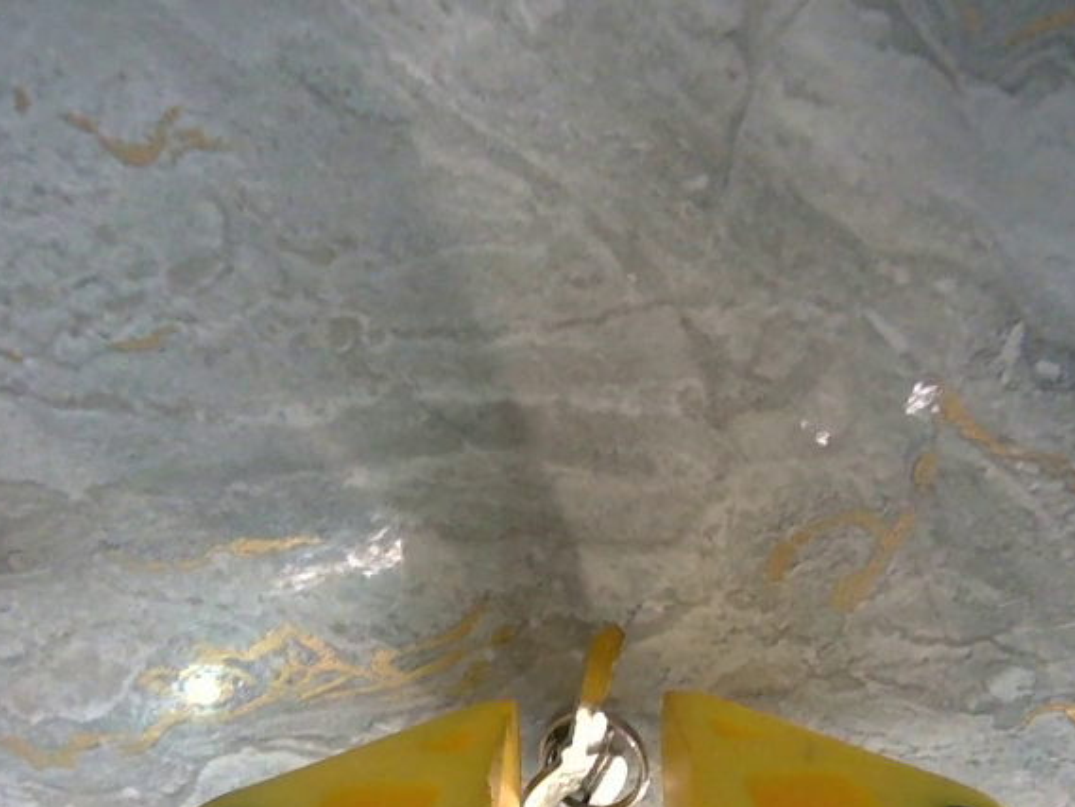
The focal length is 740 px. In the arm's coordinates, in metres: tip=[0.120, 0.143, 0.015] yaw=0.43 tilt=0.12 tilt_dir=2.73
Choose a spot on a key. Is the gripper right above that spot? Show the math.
Key: at (584, 766)
Going straight down, the gripper lands at: (595, 711)
Offset right in the image ~ -0.002 m
Offset up in the image ~ -0.008 m
Image right, in the arm's axes = (cos(yaw), sin(yaw)) = (cos(0.43), sin(0.43)) = (0.909, 0.417)
Image up, in the arm's axes = (-sin(yaw), cos(yaw)) = (-0.417, 0.909)
Move = offset right * image right + offset up * image up = -0.002 * (0.909, 0.417) + (-0.008) * (-0.417, 0.909) = (0.002, -0.008) m
Goal = tip + move = (0.120, 0.143) + (0.002, -0.008) = (0.122, 0.135) m
Distance to move = sqrt(0.002**2 + (-0.008)**2) = 0.008 m
Lined up (within 0.02 m)? 0.008 < 0.02, so yes
